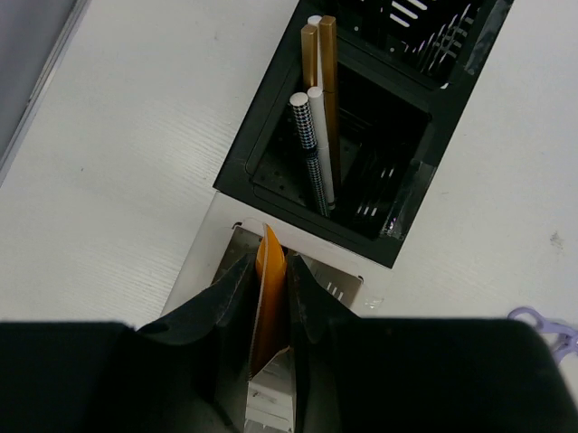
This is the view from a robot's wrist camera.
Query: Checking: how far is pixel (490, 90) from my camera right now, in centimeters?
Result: 33.6 cm
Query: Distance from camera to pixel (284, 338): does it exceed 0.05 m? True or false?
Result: true
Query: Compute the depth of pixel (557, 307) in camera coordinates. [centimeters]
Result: 35.7 cm
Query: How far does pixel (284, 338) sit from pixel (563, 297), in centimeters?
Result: 37.1 cm
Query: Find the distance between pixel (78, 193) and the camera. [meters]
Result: 0.286 m
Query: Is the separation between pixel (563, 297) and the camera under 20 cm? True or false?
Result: false
